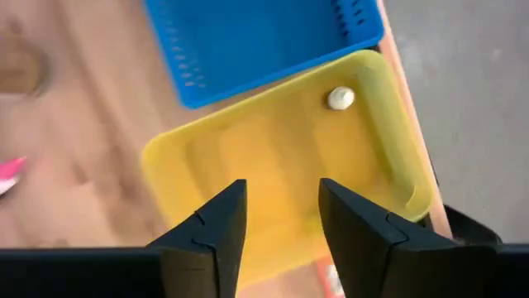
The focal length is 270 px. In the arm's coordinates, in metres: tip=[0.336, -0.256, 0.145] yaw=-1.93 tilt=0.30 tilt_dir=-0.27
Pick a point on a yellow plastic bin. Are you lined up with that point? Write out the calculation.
Yellow plastic bin: pixel (279, 141)
Where the gripper would land: (278, 158)
Gap right in the picture ≈ 0.002 m
Gap up in the picture ≈ 0.016 m
Picture right, in the arm's axes = (cos(yaw), sin(yaw)) = (cos(-1.93), sin(-1.93)) = (-0.352, -0.936)
Picture up, in the arm's axes = (-sin(yaw), cos(yaw)) = (0.936, -0.352)
Move = gap right · picture right + gap up · picture up = 0.002 · (-0.352, -0.936) + 0.016 · (0.936, -0.352) = (0.014, -0.008) m
Target = tip + move = (0.336, -0.256) + (0.014, -0.008) = (0.350, -0.264) m
Distance to move = √(0.014² + (-0.008)²) = 0.016 m
Lined up (within 0.02 m)? 0.016 < 0.02, so yes
